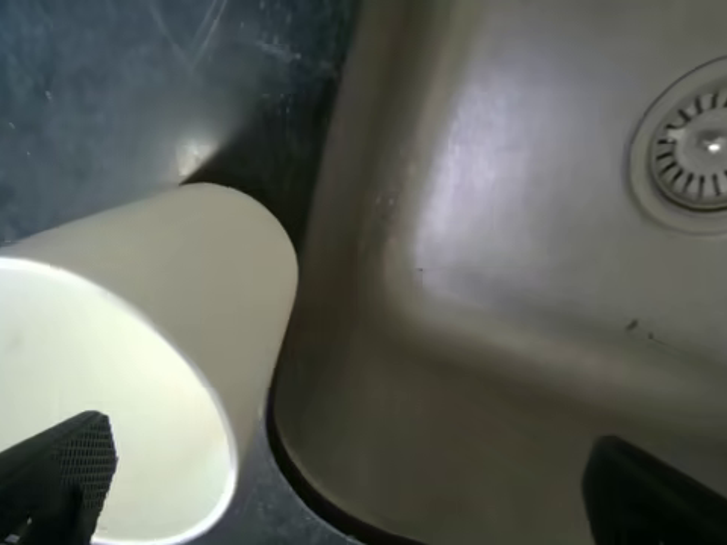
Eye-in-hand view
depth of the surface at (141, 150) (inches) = 6.4
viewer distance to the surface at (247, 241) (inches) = 5.2
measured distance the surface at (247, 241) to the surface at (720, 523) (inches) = 4.3
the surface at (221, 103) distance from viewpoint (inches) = 6.0
